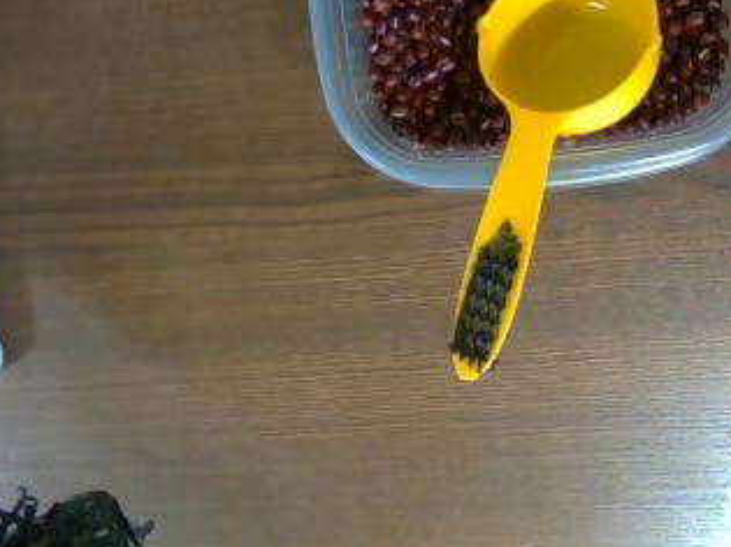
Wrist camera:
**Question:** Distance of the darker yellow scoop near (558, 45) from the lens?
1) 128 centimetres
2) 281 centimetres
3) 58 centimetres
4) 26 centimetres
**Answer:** 4

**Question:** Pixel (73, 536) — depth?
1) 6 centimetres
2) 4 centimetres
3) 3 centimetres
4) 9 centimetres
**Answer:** 4

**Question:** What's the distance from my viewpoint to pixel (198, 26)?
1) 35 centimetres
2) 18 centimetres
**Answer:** 1

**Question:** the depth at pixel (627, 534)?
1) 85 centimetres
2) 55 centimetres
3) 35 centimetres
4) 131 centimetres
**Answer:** 3

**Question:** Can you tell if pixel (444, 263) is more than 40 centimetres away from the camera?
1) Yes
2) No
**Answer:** 2

